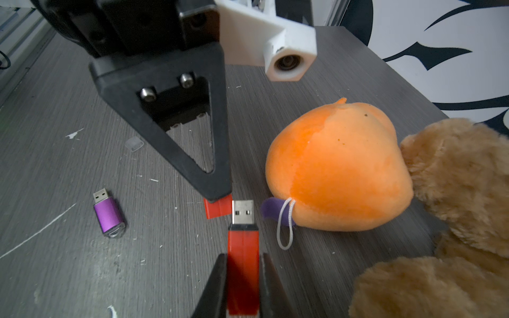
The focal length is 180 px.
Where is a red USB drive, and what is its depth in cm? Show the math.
Location: (242, 266)
Endpoints: (227, 257), (258, 257)
Span in the image = 258 - 227 = 31 px
Actual span ~ 1.6 cm
Distance from the camera = focal length * actual span / span in the image = 180 * 1.6 / 31 = 9.3 cm
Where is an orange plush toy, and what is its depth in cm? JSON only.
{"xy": [336, 168], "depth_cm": 12.6}
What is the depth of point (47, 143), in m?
0.217
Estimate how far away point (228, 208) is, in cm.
10.7
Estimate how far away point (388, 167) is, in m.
0.125
